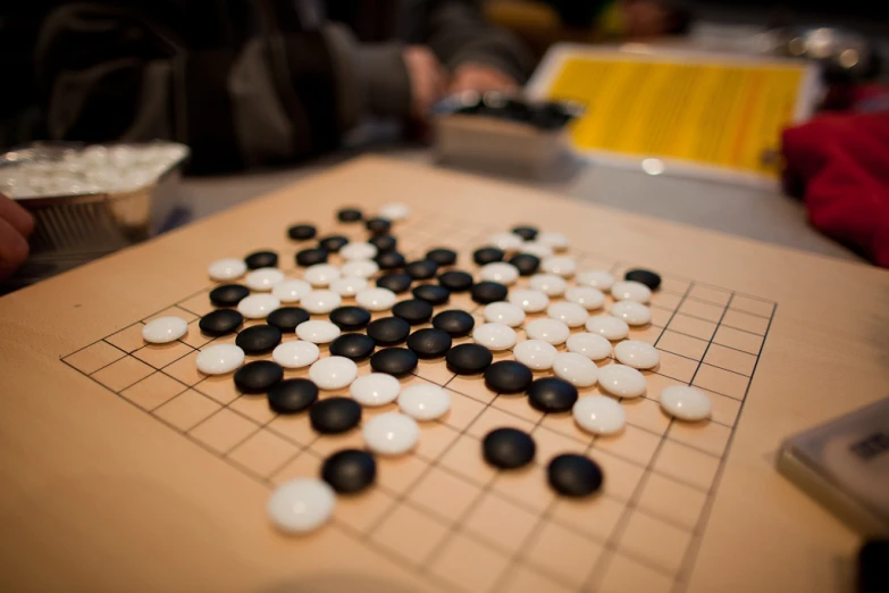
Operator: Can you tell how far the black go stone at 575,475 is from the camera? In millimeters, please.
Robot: Somewhere near 236 millimeters.
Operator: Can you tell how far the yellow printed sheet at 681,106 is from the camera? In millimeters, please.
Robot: Somewhere near 572 millimeters.
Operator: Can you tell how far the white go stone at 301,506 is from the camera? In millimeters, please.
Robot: Somewhere near 226 millimeters.
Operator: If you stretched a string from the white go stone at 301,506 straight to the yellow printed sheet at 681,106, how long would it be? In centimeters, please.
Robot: approx 49.2 centimeters
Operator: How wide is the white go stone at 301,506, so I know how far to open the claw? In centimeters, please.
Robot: It's about 2.4 centimeters across.
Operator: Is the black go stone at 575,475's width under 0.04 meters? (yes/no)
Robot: yes
